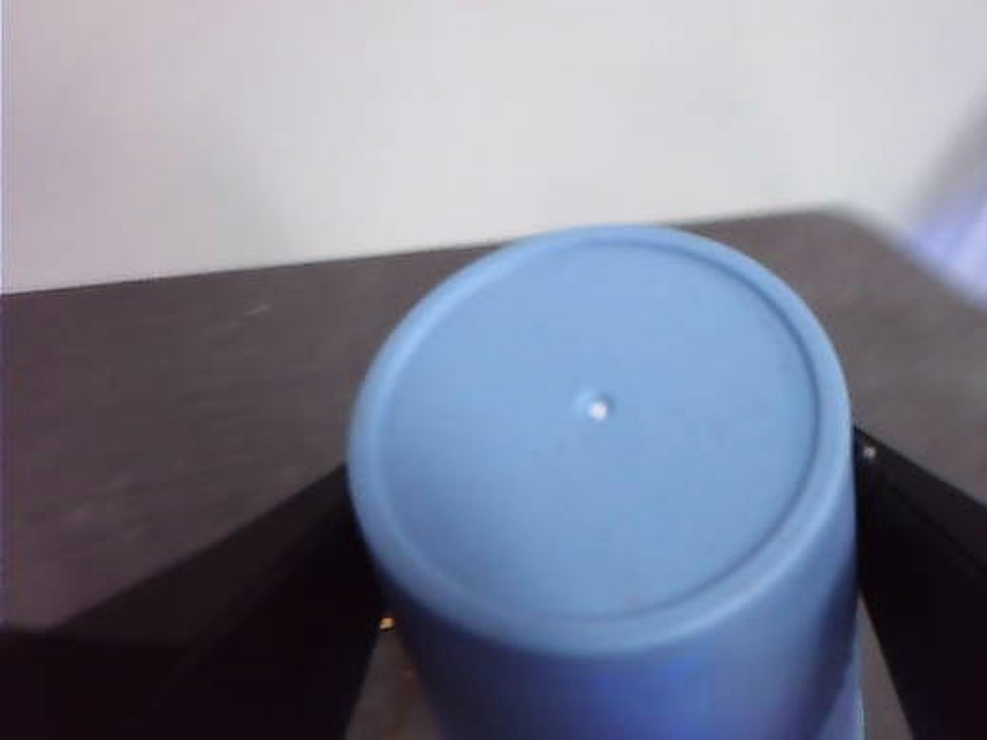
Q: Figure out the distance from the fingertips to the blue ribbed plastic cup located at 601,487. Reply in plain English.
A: About 1.8 inches from the blue ribbed plastic cup located at 601,487.
